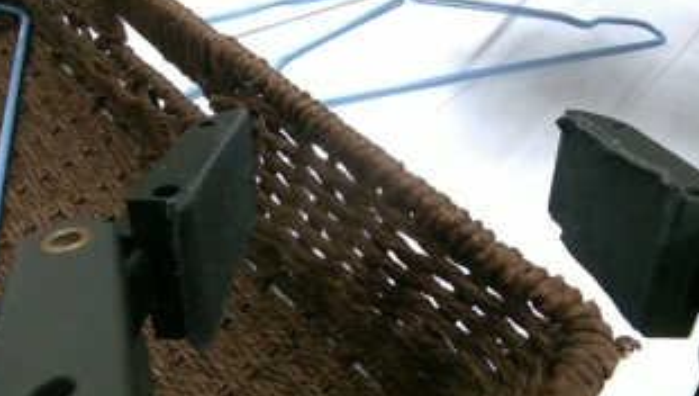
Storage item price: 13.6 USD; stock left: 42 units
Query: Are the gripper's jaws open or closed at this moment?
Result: The gripper is open, with a wide gap between its two jaws.
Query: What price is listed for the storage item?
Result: 13.6 USD
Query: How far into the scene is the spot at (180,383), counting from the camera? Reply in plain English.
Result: I'd estimate 204 millimetres.
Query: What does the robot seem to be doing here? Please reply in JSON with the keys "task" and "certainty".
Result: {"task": "positioning the gripper around the rim of a woven basket, perhaps to grasp it", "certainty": "moderate"}
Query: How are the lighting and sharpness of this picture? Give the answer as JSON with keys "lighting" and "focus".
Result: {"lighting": "bright, with a nearly washed-out white background surface", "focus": "slightly soft, but the main shapes are clear"}
